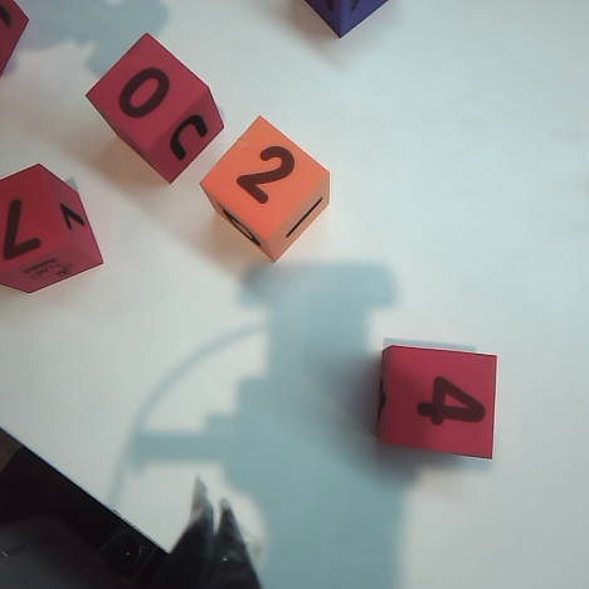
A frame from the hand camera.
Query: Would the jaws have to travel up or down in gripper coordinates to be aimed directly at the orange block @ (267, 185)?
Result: Go down.
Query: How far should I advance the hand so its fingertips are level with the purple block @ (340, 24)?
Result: About 12.9 inches along the axis.
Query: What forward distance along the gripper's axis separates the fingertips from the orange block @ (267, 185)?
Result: The orange block @ (267, 185): 9.0 inches.
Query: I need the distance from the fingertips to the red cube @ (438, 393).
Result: Roughly 8.1 inches.
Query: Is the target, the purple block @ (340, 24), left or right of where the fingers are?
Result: Looks like right.
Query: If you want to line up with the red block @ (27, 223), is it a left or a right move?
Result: Left, as far as I can tell.
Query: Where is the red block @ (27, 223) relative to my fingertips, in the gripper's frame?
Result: It's 5.0 inches to the left, 1.8 inches down and 8.8 inches forward in the gripper's frame.
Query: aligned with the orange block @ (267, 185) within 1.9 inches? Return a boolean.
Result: True
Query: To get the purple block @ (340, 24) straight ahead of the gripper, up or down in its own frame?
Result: The gripper should go up.
